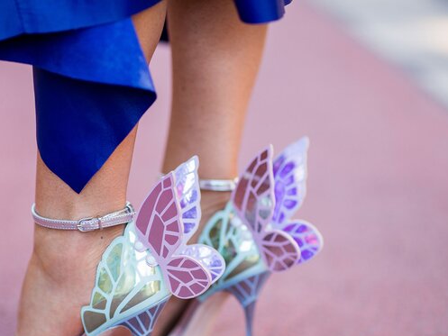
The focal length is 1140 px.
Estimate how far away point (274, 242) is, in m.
1.02
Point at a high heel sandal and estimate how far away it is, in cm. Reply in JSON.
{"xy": [129, 283], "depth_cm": 96.5}
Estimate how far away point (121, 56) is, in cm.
87.0
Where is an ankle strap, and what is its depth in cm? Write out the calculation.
Position in the image: (86, 222)
Endpoints: (34, 222), (133, 217)
Size in pixels = sqrt((133 - 34)**2 + (222 - 217)**2) = 99 px
True size ~ 8.3 cm
Distance = focal length * true size / size in pixels = 1140 * 8.3 / 99 = 95.6 cm
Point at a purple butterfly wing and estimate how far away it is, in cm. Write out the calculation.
Position in the image: (172, 233)
Endpoints: (167, 176), (190, 296)
Size in pixels = sqrt((190 - 167)**2 + (296 - 176)**2) = 122 px
True size ~ 10.2 cm
Distance = focal length * true size / size in pixels = 1140 * 10.2 / 122 = 95.3 cm
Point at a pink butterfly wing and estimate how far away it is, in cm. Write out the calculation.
Position in the image: (256, 192)
Endpoints: (252, 231), (263, 150)
Size in pixels = sqrt((263 - 252)**2 + (231 - 150)**2) = 82 px
True size ~ 7.3 cm
Distance = focal length * true size / size in pixels = 1140 * 7.3 / 82 = 101.5 cm
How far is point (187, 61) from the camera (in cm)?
103.4
